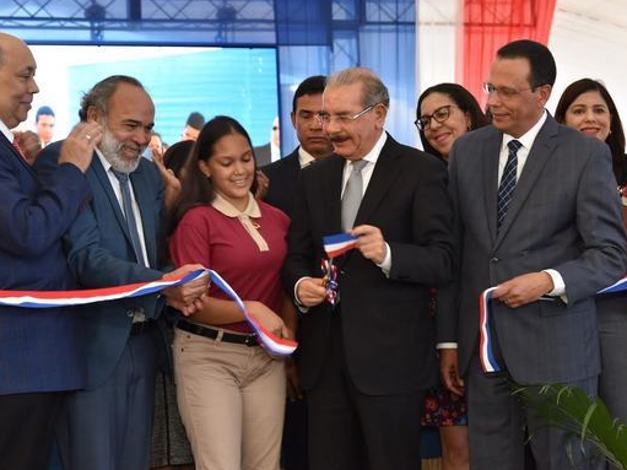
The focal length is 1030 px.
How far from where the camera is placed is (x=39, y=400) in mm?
3386

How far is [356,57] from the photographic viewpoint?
31.4 ft

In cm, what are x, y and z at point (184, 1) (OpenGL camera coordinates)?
(-117, 212, -935)

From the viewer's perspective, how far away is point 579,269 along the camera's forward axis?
11.8 ft

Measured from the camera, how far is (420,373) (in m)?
3.73

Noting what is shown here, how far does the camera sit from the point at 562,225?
3.70 m

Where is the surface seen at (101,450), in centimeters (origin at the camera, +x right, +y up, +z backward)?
(-74, -75, -361)

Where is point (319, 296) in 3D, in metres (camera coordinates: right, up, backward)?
(0.02, -0.21, -3.62)

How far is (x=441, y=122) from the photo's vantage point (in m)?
4.74

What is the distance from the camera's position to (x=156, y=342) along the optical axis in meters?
4.00

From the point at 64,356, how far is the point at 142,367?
404mm

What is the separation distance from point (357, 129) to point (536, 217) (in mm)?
711

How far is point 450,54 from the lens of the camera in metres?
9.95

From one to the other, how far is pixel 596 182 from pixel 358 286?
0.91 metres

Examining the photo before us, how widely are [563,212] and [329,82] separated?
0.97 meters

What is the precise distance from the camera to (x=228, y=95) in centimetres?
940

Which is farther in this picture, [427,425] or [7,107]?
[427,425]

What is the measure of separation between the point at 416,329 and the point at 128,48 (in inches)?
246

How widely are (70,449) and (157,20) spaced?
20.5ft

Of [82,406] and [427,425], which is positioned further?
[427,425]
